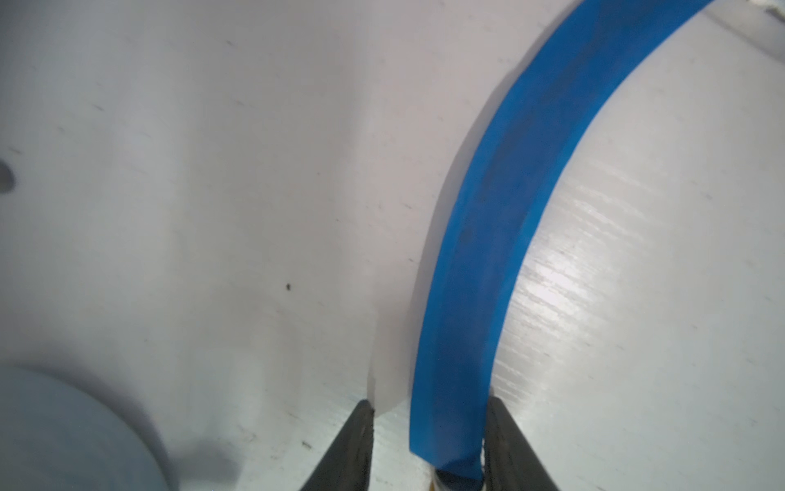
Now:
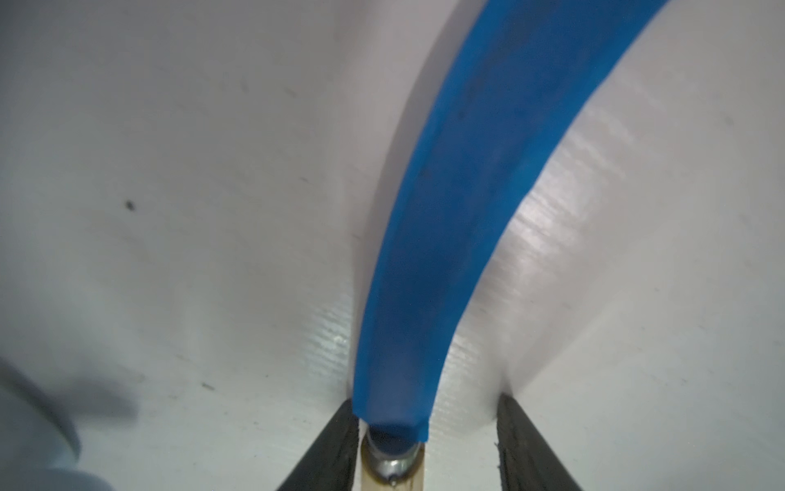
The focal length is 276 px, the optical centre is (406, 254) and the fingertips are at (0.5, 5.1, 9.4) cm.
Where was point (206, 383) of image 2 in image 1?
[306, 441]
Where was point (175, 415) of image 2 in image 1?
[271, 480]
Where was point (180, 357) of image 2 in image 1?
[290, 415]
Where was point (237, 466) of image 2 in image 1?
out of view
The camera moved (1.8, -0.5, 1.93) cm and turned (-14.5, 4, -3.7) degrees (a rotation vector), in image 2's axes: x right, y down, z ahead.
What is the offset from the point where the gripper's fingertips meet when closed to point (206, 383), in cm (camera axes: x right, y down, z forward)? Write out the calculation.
Same point in image 1: (306, 441)
Lens distortion: small
Corrected for the turn = (306, 441) rotated by (14.5, -4, 3.7) degrees = (289, 349)
Disparity in x = 289 - 206 = 83 px
Pixels from centre = 289 - 406 = -117 px
Depth = (focal length · move right - pixels from centre · move ahead) / disparity = (276 · 1.8 - (-117) · 1.93) / 83 = (496.8 - (-225.81)) / 83 = 722.61 / 83 = 8.7 cm
Right of the camera ≈ -6.4 cm
Down from the camera ≈ 3.8 cm
Offset = (right, down, depth) - fingertips = (-6.4, 3.8, 8.7) - (0.5, 5.1, 9.4) = (-6.9, -1.3, -0.7) cm
Between the fingers? no
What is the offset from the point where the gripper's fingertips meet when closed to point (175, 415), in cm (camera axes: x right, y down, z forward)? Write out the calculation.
Same point in image 1: (271, 480)
Lens distortion: small
Corrected for the turn = (271, 480) rotated by (14.5, -4, 3.7) degrees = (258, 379)
Disparity in x = 258 - 175 = 83 px
Pixels from centre = 258 - 406 = -148 px
Depth = (focal length · move right - pixels from centre · move ahead) / disparity = (276 · 1.8 - (-148) · 1.93) / 83 = (496.8 - (-285.64)) / 83 = 782.44 / 83 = 9.4 cm
Right of the camera ≈ -8.0 cm
Down from the camera ≈ 5.2 cm
Offset = (right, down, depth) - fingertips = (-8.0, 5.2, 9.4) - (0.5, 5.1, 9.4) = (-8.5, 0.1, 0.0) cm
Between the fingers? no
